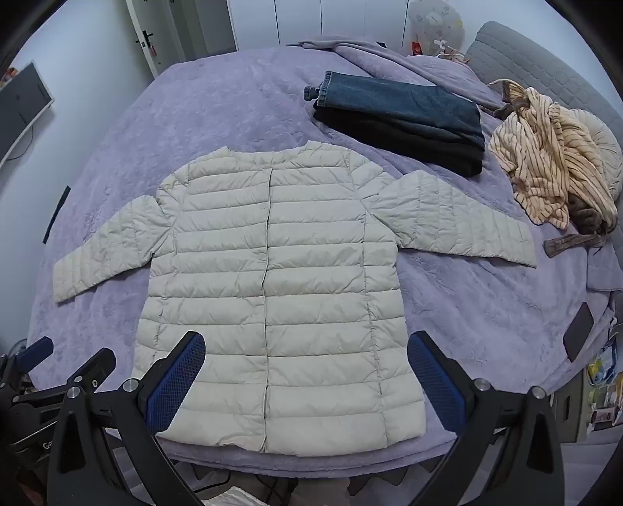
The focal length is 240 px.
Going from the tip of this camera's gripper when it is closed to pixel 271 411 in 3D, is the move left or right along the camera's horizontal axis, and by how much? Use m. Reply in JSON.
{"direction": "left", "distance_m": 0.042}

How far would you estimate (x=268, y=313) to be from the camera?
1.055 feet

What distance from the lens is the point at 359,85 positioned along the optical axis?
1.601 ft

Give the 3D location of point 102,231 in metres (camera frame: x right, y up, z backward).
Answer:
(-0.466, 0.080, -0.400)

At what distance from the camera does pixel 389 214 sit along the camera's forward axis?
0.382 metres

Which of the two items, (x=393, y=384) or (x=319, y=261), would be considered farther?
(x=319, y=261)

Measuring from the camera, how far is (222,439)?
0.706 feet

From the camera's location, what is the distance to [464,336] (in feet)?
1.022

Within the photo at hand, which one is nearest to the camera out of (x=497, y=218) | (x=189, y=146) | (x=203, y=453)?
(x=203, y=453)

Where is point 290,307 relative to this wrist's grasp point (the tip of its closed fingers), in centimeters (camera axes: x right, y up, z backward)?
(-2.1, -2.0, -19.5)

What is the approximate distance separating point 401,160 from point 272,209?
1.070 feet

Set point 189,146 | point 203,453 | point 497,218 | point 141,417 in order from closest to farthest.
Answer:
point 141,417
point 203,453
point 497,218
point 189,146

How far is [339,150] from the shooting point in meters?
0.449

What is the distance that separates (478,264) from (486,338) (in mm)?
142

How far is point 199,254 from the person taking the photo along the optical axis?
1.203 ft

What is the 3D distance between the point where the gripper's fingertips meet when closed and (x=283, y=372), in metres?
0.187

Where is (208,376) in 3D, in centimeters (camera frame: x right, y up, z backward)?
(-13.1, -14.9, -28.1)

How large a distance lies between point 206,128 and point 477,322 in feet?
2.621

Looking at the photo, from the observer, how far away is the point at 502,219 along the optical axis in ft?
1.294

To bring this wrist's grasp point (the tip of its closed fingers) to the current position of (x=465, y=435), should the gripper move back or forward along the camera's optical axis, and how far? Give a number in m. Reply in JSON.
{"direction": "back", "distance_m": 0.084}

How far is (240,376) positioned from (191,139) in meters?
0.608

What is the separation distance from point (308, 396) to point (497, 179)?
0.656 metres

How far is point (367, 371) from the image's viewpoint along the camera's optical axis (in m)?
0.282

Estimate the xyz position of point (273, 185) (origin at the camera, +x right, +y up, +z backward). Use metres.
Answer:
(-0.058, 0.149, -0.422)

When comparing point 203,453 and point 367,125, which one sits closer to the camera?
point 203,453

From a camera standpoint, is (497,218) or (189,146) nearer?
(497,218)

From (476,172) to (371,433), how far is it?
23.54 inches
